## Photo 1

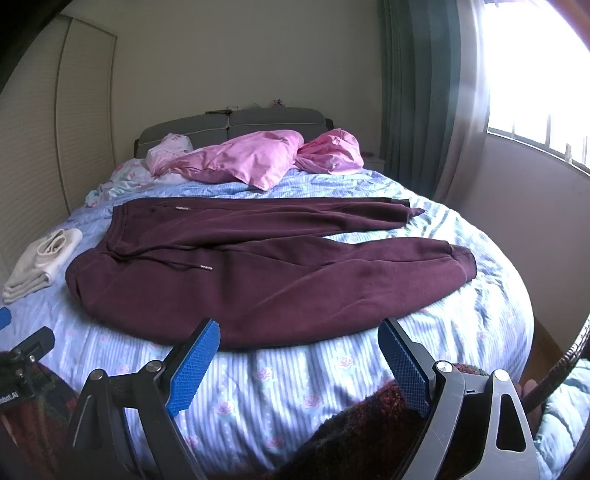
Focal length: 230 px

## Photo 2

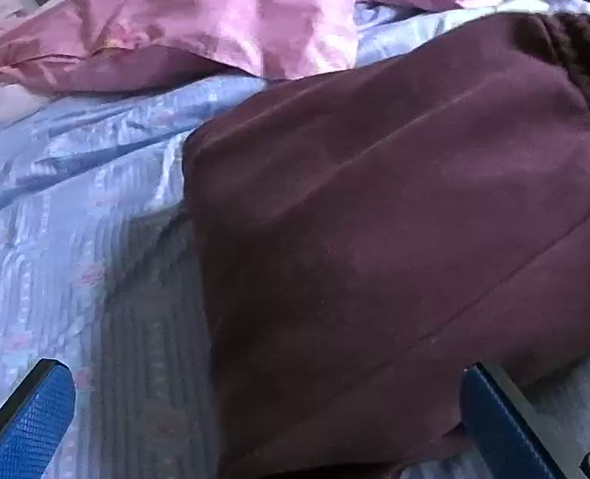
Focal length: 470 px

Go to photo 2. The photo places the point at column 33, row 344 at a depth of 0.258 m.
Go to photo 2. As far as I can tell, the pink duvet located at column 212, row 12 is 0.439 m from the camera.
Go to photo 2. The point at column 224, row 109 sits 0.433 m from the camera.
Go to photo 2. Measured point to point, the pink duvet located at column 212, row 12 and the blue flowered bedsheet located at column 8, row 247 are 0.307 m apart.
